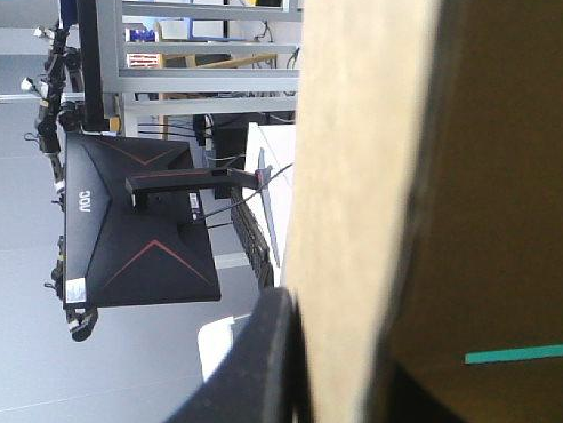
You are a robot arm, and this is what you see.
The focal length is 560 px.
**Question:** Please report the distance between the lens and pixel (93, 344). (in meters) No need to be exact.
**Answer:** 3.1 meters

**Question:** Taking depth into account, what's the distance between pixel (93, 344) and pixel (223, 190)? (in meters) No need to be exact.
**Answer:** 1.8 meters

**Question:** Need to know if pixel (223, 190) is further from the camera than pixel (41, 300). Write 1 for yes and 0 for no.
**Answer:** 0

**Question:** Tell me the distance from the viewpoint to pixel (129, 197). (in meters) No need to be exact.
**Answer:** 1.6 meters

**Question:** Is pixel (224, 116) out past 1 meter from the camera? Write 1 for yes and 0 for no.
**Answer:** 1

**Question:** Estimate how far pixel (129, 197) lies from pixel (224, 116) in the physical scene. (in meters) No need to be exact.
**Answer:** 0.8 meters

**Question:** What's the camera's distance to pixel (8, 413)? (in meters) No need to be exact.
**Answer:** 2.8 meters

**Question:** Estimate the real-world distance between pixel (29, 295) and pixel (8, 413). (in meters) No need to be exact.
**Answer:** 0.7 meters

